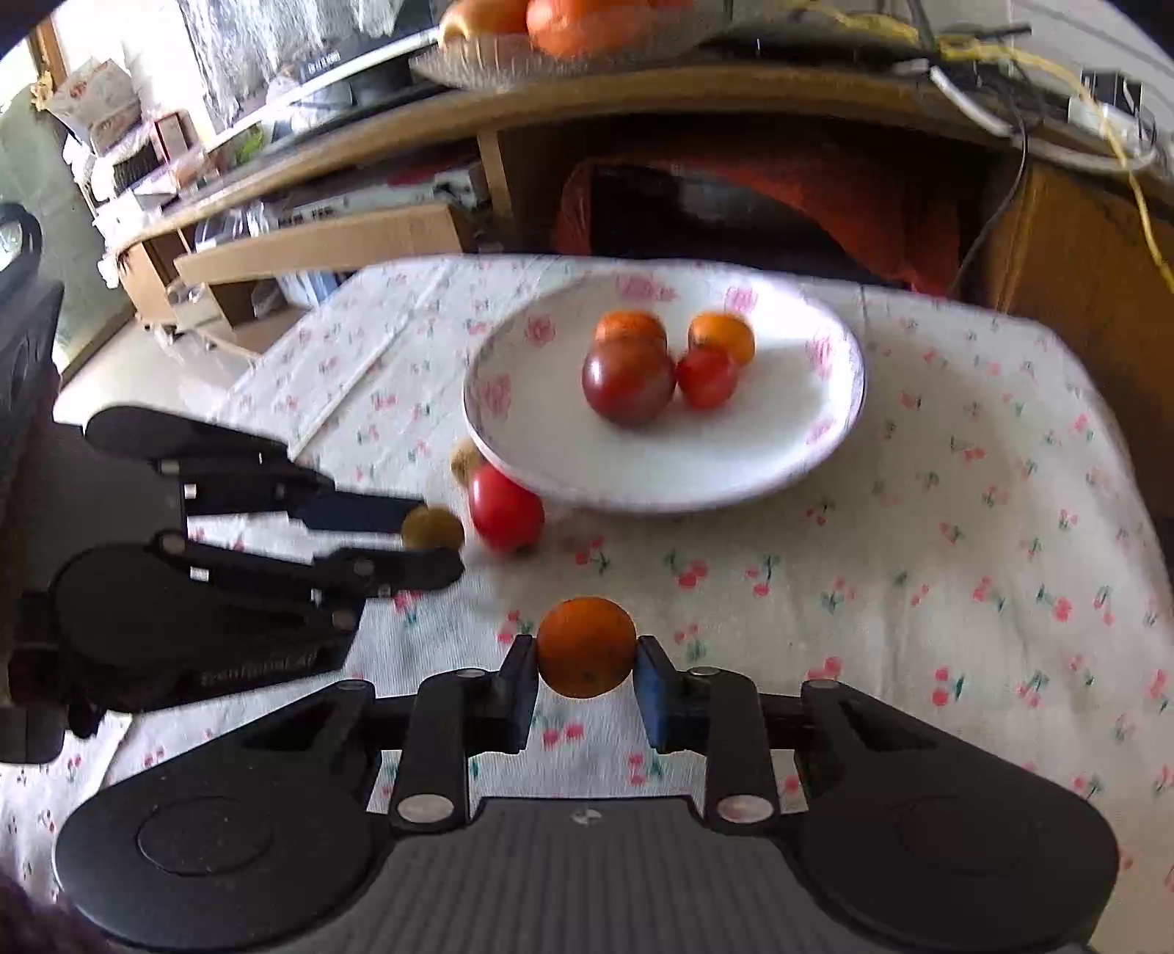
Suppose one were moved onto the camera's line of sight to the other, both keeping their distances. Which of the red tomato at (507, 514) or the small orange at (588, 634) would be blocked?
The red tomato.
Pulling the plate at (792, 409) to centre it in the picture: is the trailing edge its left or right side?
Right.
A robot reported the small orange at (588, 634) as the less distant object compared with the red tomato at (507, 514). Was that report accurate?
Yes.
